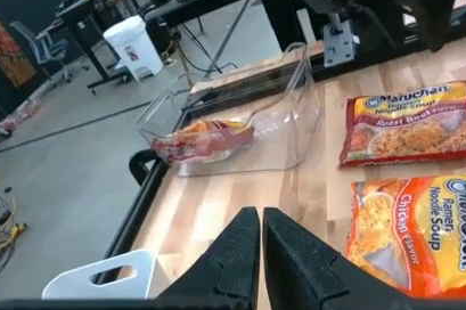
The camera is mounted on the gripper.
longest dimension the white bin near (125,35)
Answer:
0.620 meters
